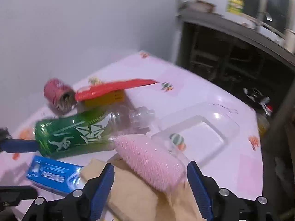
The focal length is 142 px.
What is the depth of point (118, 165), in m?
0.193
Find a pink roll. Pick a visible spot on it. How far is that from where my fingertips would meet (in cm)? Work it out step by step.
Where the fingertips would meet: pixel (151, 169), depth ≈ 12.9 cm
Pink roll: pixel (149, 162), depth ≈ 16.9 cm
Ahead = object depth - fingertip depth = 16.9 - 12.9 = 4.0 cm
Right of the fingertips ≈ -0.2 cm
Down from the fingertips ≈ 0.2 cm
Distance = √(ahead² + right² + down²) = √(4.0² + (-0.2)² + 0.2²) = 4.0 cm
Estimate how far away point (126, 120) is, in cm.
23.1
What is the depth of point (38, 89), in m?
0.315
